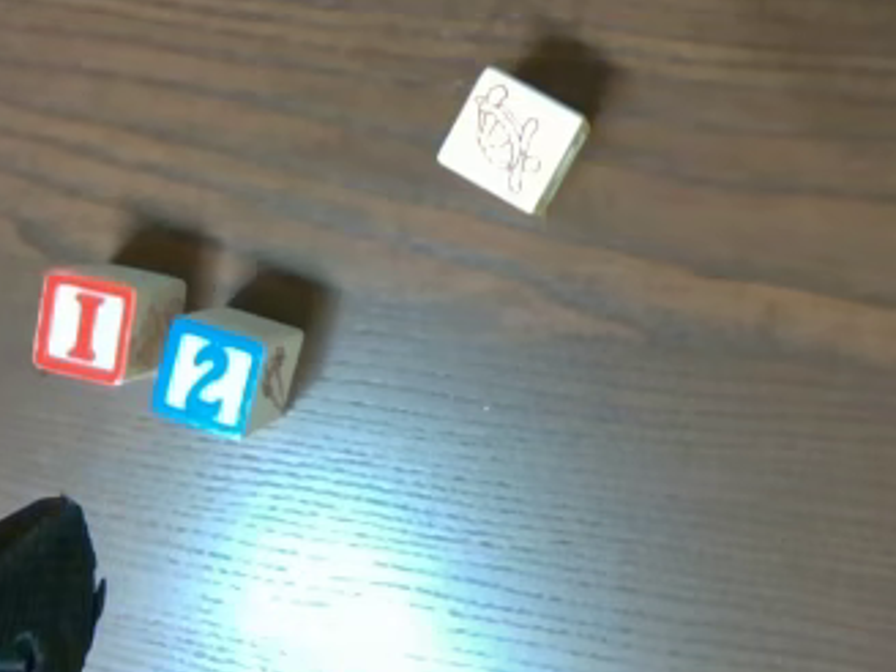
How far must the jaws travel forward to reach the level of the white block seen at (514,137)? Give it in mm. Answer in JSON. Answer: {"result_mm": 156}
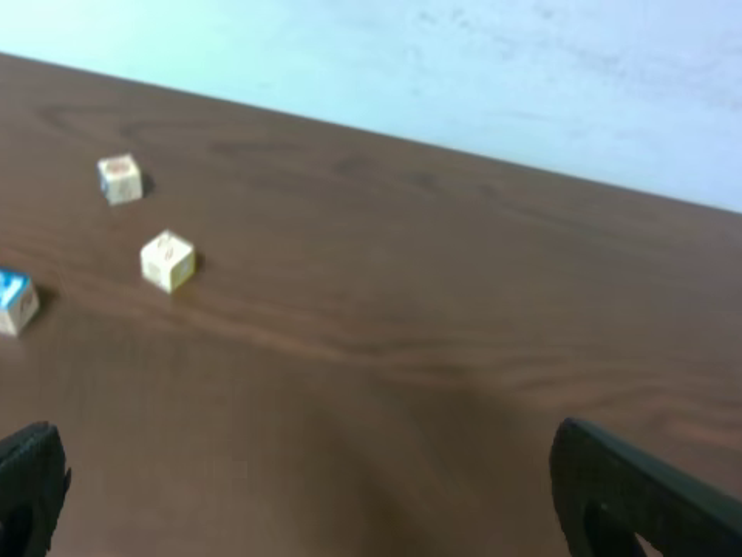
How far must the jaws travel forward to reach the level of the white block seen at (169,252)? Give it in mm. Answer in JSON. Answer: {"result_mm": 290}
